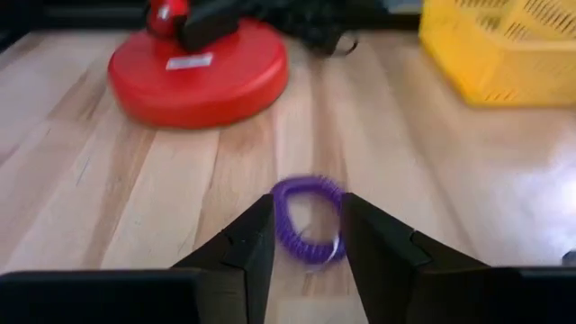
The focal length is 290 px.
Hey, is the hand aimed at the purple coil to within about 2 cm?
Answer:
no
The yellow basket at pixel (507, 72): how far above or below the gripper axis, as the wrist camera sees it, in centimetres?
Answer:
4.1 cm up
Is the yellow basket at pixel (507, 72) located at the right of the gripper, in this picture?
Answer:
yes
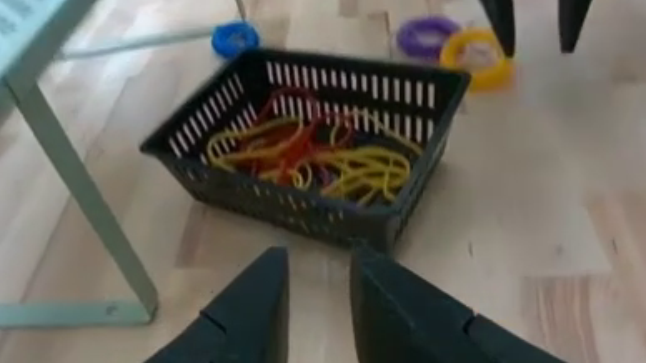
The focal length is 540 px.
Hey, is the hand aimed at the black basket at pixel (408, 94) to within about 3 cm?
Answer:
no
